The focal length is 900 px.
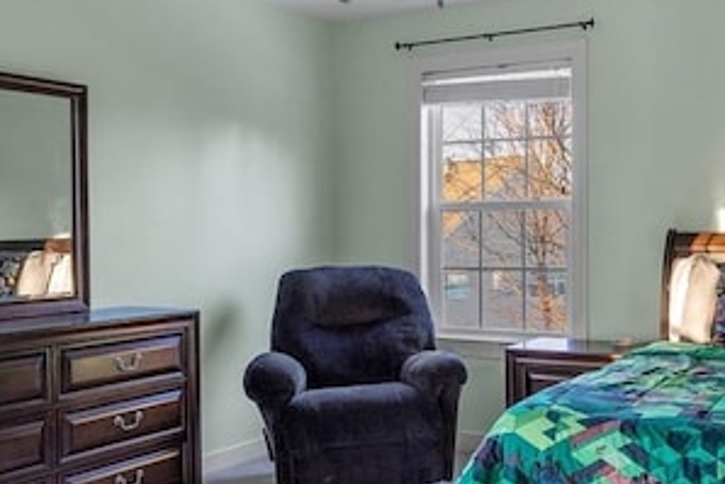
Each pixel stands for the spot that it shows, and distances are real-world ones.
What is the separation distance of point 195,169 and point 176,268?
0.51m

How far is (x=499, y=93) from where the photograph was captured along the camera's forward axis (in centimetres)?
484

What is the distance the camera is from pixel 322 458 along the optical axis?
3.94 meters

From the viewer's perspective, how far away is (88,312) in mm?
3903

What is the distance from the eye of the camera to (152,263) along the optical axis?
437 centimetres

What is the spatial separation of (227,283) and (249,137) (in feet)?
2.62

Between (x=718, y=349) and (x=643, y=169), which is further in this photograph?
(x=643, y=169)

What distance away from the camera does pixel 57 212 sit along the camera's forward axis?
12.8ft

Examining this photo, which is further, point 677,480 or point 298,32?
point 298,32

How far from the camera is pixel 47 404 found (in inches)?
132

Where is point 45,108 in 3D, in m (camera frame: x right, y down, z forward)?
(-1.32, -0.56, 3.87)

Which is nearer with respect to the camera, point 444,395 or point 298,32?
point 444,395

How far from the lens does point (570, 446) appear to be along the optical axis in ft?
7.79

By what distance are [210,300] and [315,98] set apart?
1.42 metres

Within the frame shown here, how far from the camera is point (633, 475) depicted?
2.27 metres

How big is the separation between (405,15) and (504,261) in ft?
5.00

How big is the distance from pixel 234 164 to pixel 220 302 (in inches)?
28.9

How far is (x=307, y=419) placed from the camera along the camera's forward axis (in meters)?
3.93

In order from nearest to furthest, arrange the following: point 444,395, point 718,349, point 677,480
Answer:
point 677,480 → point 718,349 → point 444,395

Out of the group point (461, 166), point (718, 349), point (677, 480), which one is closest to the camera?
point (677, 480)

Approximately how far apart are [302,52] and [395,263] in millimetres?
1345

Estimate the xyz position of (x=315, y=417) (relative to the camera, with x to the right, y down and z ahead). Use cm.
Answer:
(-20, 76, 393)

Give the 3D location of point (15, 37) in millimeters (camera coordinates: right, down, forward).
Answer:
(-1405, -836, 3791)
